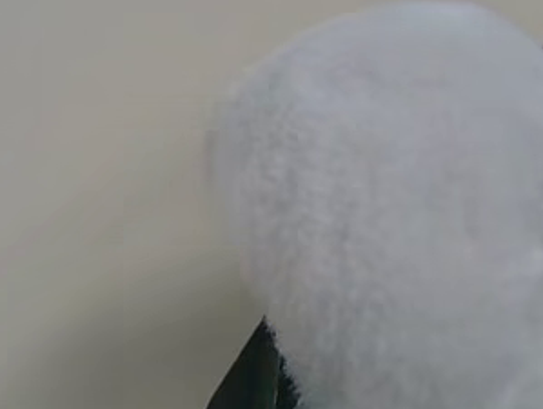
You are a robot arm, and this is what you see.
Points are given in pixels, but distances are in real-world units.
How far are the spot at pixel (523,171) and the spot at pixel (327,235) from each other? Around 1.9 centimeters
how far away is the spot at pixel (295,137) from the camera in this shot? Around 6.9 centimeters
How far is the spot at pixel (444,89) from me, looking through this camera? Around 6.9 centimeters
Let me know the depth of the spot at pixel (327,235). Around 6.5 centimeters
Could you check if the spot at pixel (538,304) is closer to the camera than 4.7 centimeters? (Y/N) N
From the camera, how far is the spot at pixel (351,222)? Around 6.4 centimeters
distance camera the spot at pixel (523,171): Around 6.5 centimeters
